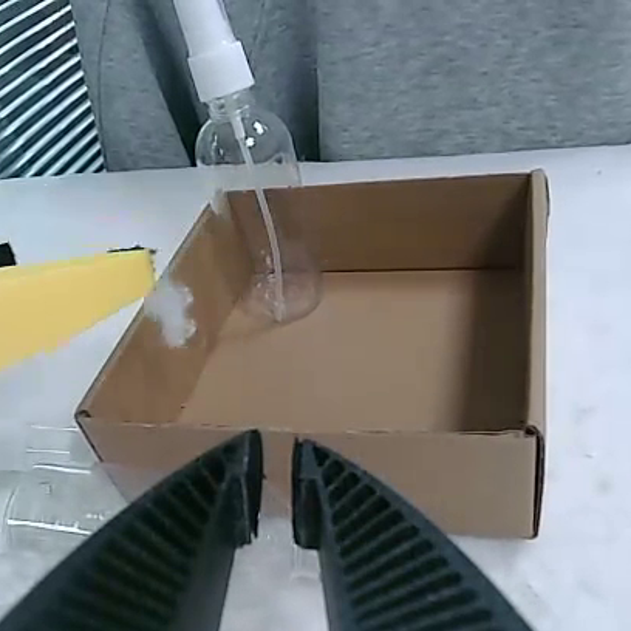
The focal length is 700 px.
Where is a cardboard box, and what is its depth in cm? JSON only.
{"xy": [410, 371], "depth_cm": 33.2}
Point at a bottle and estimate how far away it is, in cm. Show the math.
Pixel: (246, 153)
Edges: (205, 170), (292, 141)
Span in the image = sqrt((292 - 205)^2 + (170 - 141)^2) = 92 px
Real span: about 4.3 cm
Depth = focal length * real span / span in the image = 700 * 4.3 / 92 = 32.7 cm
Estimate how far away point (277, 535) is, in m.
0.256
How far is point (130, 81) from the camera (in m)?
0.524
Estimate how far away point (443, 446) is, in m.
0.220
